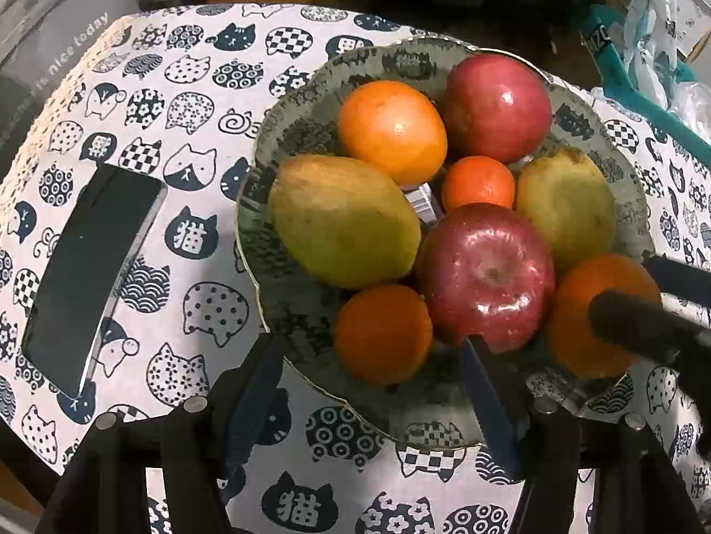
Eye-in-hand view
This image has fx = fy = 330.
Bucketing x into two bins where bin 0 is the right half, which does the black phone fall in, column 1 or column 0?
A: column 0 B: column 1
B
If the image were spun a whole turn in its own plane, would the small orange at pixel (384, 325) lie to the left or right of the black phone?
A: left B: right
B
